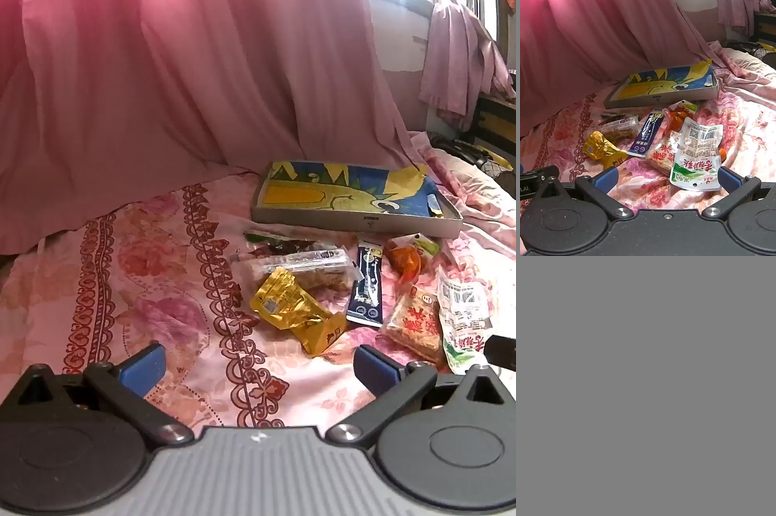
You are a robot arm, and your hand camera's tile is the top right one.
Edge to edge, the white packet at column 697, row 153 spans 8.8 centimetres.
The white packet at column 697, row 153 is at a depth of 29.8 centimetres.
